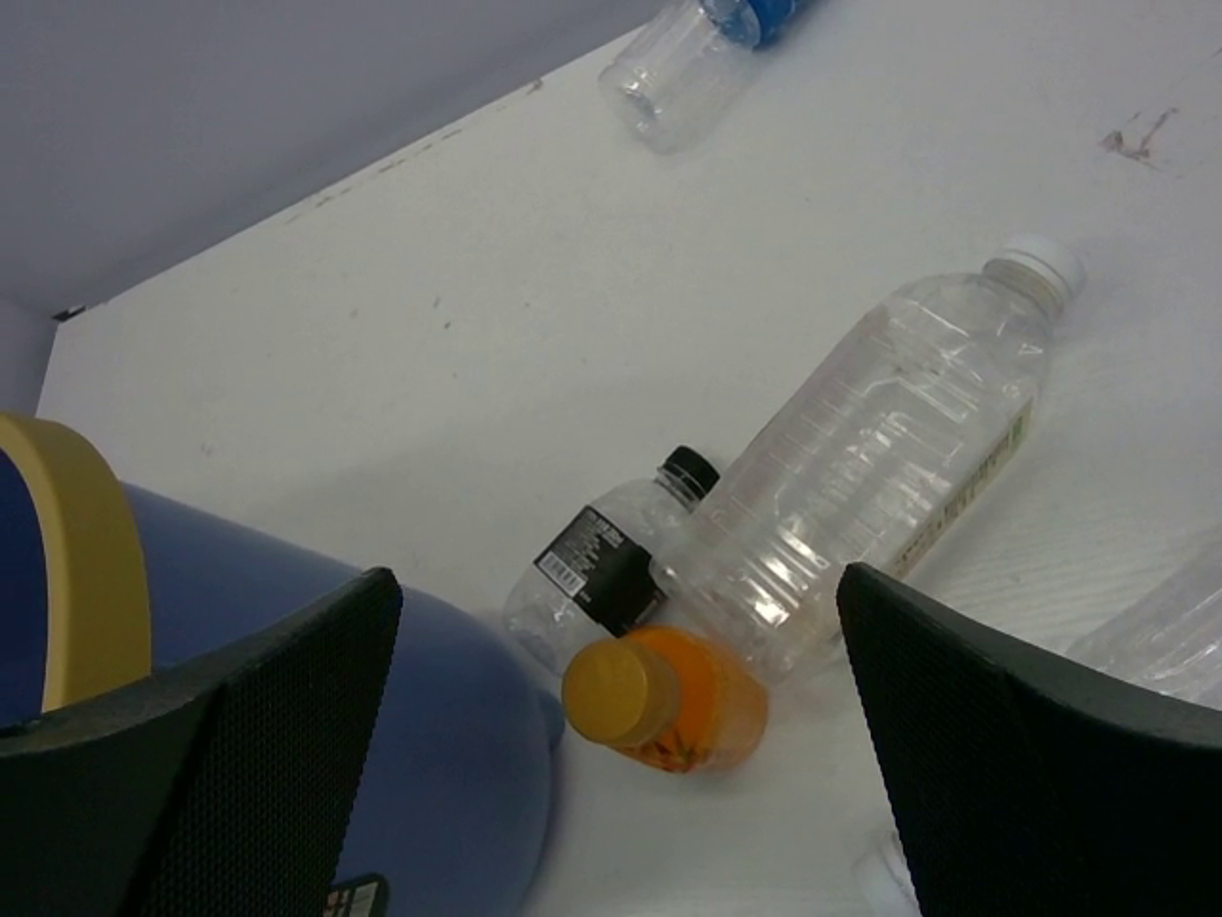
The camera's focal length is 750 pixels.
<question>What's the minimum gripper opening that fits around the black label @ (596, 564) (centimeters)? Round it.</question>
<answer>4 cm, roughly.</answer>
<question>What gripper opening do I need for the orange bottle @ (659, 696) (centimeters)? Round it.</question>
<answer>I'd estimate 6 cm.</answer>
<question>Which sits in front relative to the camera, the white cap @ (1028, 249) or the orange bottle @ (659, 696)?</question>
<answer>The orange bottle is closer.</answer>
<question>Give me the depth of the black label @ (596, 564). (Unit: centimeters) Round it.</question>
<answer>The depth is 38 cm.</answer>
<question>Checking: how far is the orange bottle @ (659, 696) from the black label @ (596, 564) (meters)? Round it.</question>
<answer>I'd say 0.10 m.</answer>
